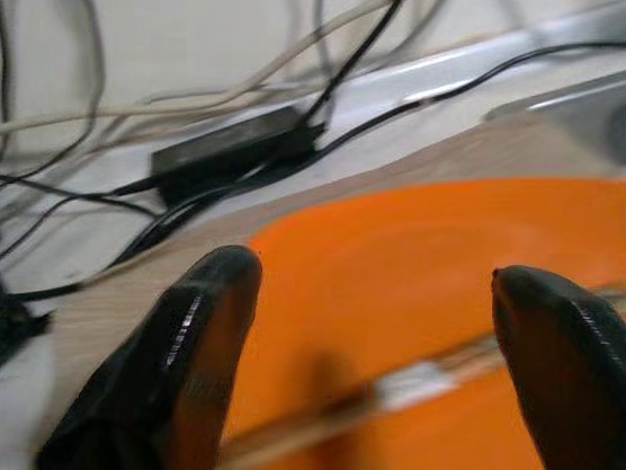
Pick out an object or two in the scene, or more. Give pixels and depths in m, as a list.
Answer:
- utensil [420, 384]: 0.169 m

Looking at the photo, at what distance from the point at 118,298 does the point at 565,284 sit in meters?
0.248

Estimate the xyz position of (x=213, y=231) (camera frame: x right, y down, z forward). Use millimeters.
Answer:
(-68, -2, 316)

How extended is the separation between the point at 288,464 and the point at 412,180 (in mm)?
200

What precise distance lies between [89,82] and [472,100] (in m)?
0.321

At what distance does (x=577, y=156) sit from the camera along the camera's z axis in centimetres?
27.8

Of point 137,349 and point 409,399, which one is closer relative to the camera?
point 137,349

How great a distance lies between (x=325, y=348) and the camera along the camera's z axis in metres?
0.202

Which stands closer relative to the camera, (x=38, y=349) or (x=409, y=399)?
(x=409, y=399)

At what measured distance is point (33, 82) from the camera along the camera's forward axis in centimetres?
37.1

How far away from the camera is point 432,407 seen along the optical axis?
169 mm

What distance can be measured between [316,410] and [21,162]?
350 millimetres

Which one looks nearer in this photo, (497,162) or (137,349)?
(137,349)

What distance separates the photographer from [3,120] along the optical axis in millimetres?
381

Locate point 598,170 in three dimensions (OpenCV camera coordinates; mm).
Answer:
(170, -38, 263)

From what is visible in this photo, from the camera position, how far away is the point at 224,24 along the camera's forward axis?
371 millimetres

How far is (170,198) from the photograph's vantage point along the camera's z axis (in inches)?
14.27

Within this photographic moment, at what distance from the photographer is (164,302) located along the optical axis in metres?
0.077
